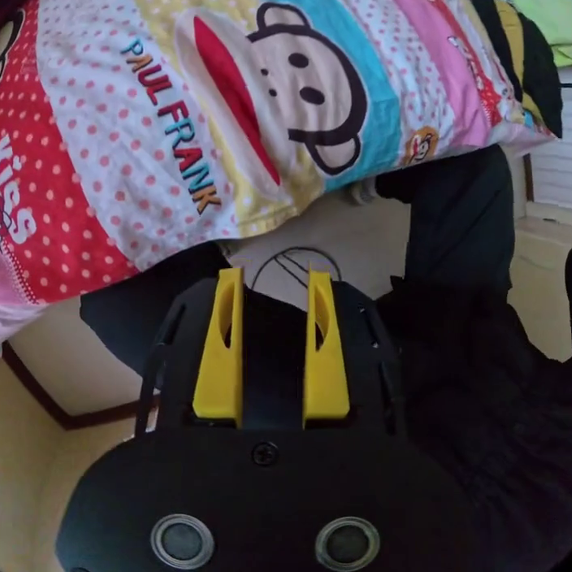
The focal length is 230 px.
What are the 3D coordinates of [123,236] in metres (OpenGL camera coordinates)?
(-0.117, 0.035, -0.138)

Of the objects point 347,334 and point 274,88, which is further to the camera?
point 274,88

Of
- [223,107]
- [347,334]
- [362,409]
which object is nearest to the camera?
[362,409]

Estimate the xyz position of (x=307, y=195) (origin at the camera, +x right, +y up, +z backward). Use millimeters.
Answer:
(19, 79, -192)

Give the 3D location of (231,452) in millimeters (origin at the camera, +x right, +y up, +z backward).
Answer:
(-13, -41, -47)

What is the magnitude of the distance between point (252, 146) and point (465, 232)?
0.349m

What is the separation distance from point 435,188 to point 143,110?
427mm

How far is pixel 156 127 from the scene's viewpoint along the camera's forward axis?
112mm

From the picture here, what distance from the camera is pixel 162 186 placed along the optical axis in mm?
133

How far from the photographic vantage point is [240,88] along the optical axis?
119mm

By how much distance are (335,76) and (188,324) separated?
20.8 cm

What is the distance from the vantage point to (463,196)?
291 millimetres

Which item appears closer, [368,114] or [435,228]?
[368,114]

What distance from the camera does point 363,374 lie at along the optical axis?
7.3 cm

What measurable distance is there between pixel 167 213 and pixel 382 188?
0.580 meters

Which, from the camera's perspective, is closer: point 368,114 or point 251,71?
point 251,71

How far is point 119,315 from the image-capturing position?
0.177 meters

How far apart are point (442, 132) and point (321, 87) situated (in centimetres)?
17.2

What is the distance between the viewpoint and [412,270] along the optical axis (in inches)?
15.63

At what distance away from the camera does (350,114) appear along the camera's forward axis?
15.4cm

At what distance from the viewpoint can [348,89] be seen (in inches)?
5.67

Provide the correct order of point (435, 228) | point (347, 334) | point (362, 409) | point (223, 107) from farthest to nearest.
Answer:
point (435, 228), point (223, 107), point (347, 334), point (362, 409)
